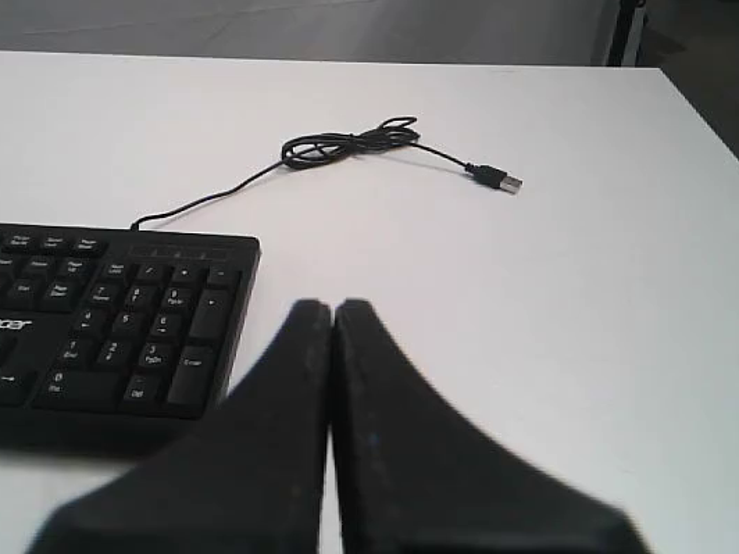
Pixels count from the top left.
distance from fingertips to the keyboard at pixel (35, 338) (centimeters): 26
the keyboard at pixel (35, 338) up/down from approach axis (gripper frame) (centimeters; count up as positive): -11
